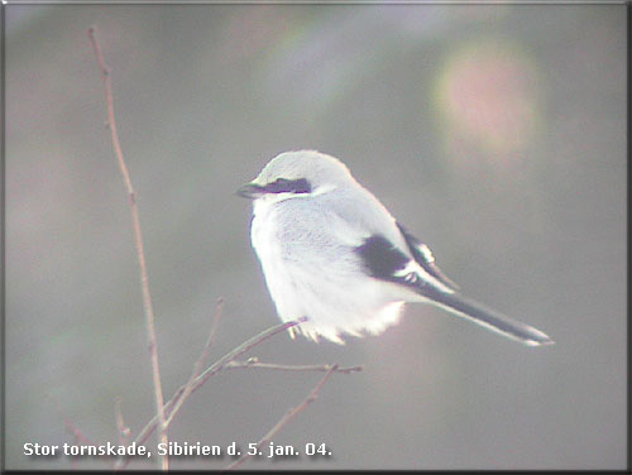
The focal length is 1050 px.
Query: Does the bird near column 348, row 255 fit in 6.1 cm of space side to side?
Result: No.
Query: I want to know how far the bird near column 348, row 255 is from the camera. Measure in cm. Round it.
Result: 65
Query: How long is it, the bird near column 348, row 255? Measure in cm. Round it.
Result: 22
